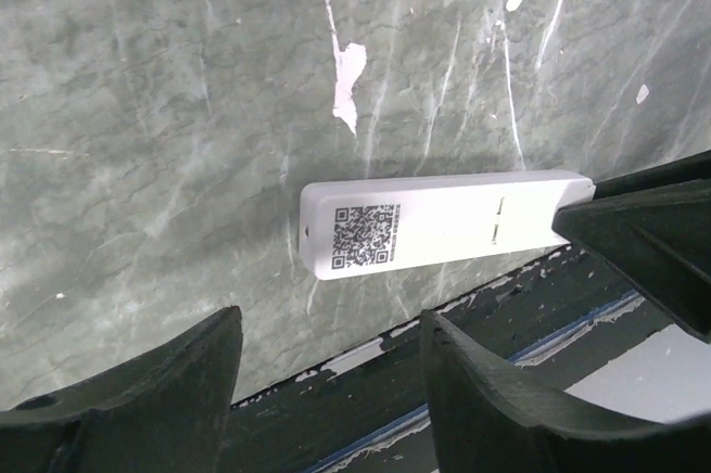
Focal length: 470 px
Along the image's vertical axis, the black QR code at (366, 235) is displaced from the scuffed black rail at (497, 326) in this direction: up.
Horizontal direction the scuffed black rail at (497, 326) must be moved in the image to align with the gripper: left.
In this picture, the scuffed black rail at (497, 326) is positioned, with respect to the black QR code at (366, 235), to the right.
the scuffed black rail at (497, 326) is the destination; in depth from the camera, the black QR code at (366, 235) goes farther
